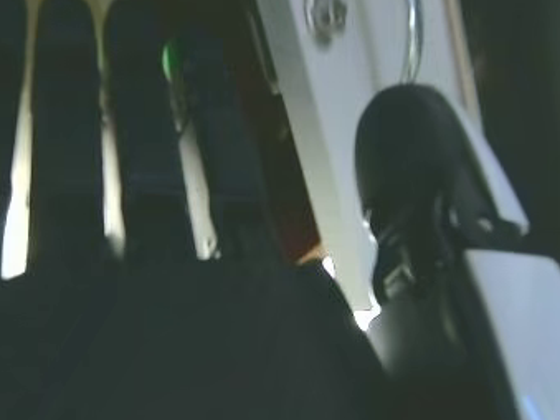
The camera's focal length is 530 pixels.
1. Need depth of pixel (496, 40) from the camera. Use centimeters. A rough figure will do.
75 cm
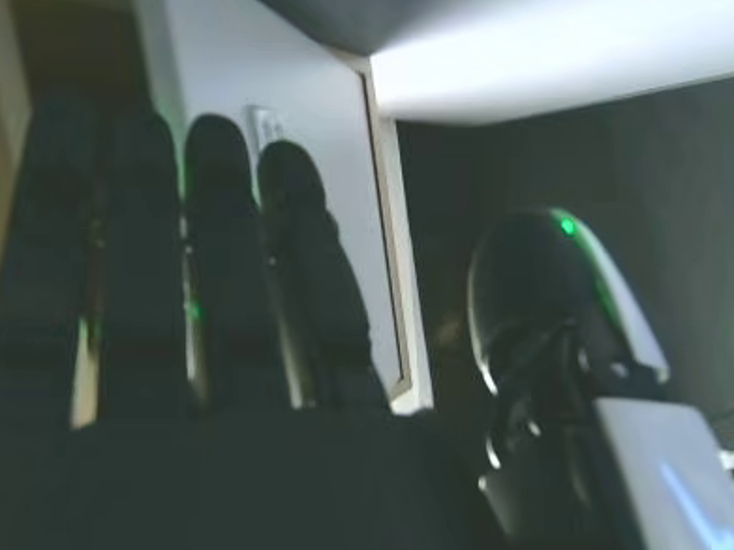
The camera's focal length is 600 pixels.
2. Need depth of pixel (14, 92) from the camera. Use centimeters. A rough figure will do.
23 cm
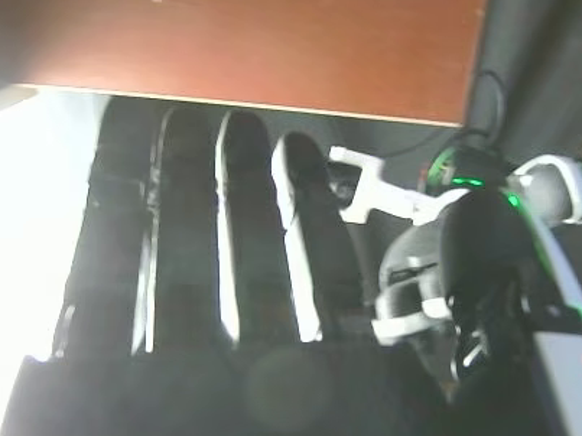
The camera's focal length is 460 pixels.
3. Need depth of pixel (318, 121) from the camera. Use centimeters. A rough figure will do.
72 cm
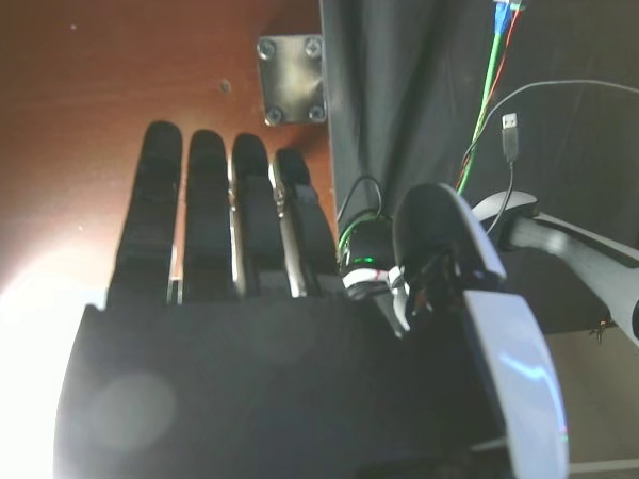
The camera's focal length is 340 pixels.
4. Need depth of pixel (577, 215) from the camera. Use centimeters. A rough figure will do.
85 cm
